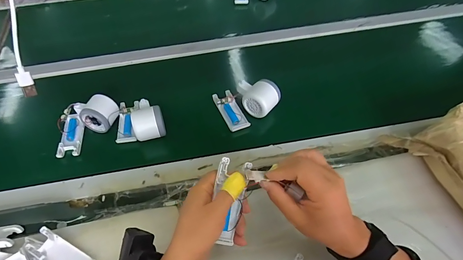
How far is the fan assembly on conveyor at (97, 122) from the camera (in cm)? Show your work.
Opposite edges: (55, 155), (117, 104)
True span ~ 15.3 cm
Apparent span = sqrt((117 - 55)**2 + (155 - 104)**2) = 80 px
Focal length ~ 270 px
Depth = focal length * true span / apparent span = 270 * 15.3 / 80 = 51.6 cm
